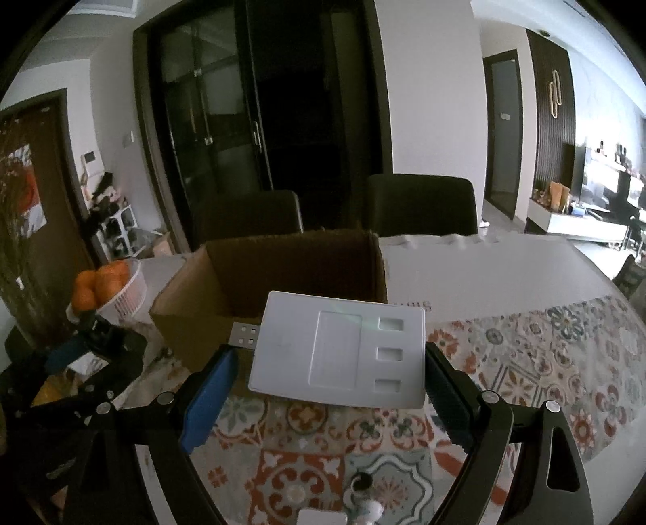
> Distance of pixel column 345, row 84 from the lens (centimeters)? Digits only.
114.4
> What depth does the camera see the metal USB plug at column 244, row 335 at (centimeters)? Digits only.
10.7
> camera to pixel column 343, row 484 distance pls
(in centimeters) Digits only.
18.6
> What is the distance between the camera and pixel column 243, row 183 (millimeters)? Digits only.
1457
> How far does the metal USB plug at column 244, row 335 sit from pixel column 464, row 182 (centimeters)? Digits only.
80.2
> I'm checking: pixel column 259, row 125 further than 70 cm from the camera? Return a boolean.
True
